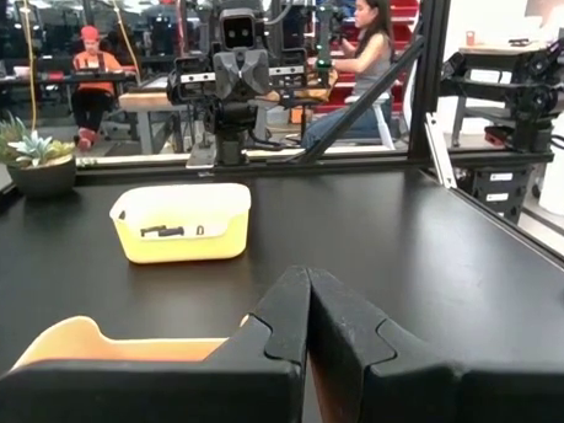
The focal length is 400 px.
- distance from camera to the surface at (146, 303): 35.6 cm
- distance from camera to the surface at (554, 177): 219.2 cm
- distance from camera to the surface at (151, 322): 33.1 cm
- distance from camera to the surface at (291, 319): 7.3 cm
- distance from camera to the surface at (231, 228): 42.5 cm
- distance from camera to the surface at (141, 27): 300.7 cm
